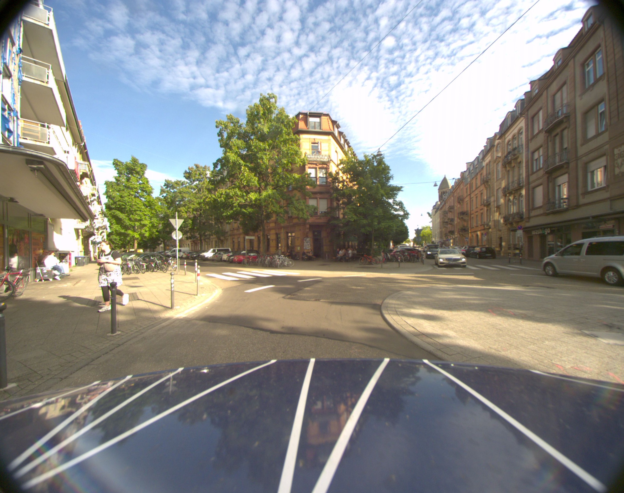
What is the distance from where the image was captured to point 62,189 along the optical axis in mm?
6741

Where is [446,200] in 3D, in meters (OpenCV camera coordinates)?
(42.75, -15.46, 70.48)

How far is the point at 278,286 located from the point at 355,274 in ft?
19.0

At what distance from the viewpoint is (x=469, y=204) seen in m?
44.7

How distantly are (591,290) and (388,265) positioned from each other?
36.2 ft

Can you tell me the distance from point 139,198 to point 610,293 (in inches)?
1439

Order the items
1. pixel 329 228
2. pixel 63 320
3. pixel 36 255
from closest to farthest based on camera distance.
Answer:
pixel 63 320
pixel 36 255
pixel 329 228

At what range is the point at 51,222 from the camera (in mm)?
14132

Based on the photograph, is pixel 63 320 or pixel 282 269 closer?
pixel 63 320

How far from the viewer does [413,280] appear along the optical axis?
10.6 meters

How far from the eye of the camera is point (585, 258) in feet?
28.7

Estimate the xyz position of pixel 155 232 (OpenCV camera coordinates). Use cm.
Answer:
(-1892, -199, 2622)

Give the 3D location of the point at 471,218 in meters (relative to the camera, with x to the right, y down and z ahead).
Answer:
(30.96, -5.89, 42.79)

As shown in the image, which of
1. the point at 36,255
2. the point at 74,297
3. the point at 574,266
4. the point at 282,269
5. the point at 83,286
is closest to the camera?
the point at 74,297

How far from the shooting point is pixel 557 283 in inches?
350

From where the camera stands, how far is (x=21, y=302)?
6913 mm

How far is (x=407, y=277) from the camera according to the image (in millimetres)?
11524

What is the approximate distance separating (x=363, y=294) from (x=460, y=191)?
57900 mm

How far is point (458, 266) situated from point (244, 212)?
65.4 feet

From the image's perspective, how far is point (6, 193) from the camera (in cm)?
693

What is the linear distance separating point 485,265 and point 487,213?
23.1 m

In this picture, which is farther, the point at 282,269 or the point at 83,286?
the point at 282,269

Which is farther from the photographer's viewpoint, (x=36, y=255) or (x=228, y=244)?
(x=228, y=244)
